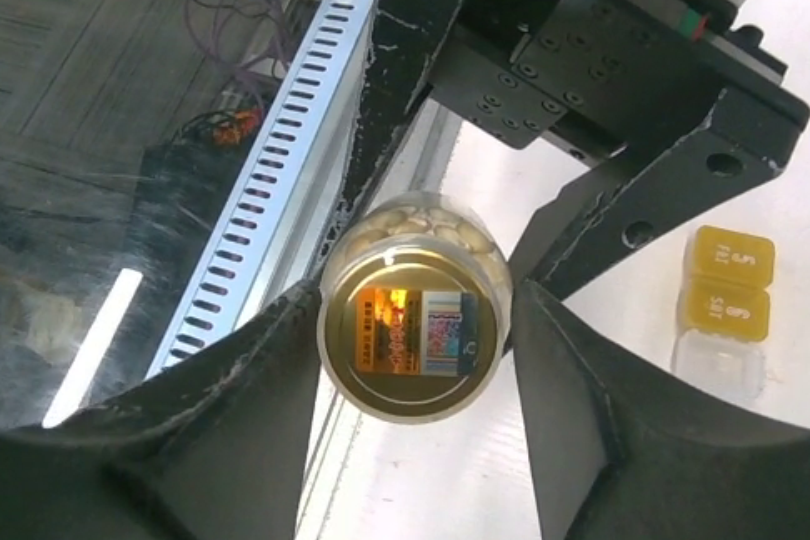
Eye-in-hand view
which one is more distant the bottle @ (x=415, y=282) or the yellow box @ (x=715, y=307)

the yellow box

